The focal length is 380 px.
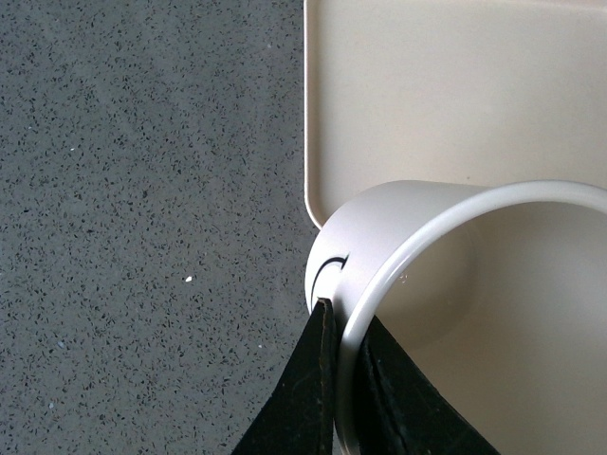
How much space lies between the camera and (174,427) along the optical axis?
242 mm

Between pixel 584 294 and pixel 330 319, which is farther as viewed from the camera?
pixel 584 294

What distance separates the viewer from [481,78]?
1.024 feet

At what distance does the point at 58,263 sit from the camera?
0.248 metres

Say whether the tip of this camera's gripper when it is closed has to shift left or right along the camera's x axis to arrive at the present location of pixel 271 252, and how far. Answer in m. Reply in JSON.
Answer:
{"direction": "left", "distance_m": 0.031}

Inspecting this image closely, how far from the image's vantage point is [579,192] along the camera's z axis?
0.073m

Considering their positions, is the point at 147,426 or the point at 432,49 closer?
the point at 147,426

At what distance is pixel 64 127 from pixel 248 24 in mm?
158

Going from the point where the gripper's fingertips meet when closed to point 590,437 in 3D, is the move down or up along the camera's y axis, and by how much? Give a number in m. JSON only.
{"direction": "down", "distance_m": 0.041}

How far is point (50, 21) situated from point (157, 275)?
205 millimetres

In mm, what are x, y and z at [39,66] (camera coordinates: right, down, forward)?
(-189, -119, 269)

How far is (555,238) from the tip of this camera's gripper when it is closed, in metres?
0.079

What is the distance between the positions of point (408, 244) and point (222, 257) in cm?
20.6

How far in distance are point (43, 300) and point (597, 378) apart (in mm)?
290

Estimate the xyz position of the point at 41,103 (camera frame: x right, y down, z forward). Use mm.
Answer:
(-185, -91, 265)

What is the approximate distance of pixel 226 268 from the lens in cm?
26.3

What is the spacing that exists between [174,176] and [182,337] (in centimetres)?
11.2

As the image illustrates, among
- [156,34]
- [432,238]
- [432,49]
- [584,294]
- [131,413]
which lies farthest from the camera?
[432,49]

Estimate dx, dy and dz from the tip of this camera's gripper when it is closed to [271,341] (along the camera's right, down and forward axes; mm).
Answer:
(-30, 53, 158)

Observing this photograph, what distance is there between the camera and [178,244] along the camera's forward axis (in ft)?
0.857

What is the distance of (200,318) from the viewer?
25.6 cm

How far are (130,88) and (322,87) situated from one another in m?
0.144

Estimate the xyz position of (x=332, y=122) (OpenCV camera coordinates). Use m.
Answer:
(0.023, -0.085, 0.291)

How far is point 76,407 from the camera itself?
0.236 meters

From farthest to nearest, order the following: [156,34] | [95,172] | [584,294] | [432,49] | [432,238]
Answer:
1. [432,49]
2. [156,34]
3. [95,172]
4. [584,294]
5. [432,238]

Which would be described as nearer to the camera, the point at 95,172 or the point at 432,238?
the point at 432,238

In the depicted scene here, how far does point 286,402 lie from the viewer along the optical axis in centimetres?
6.4
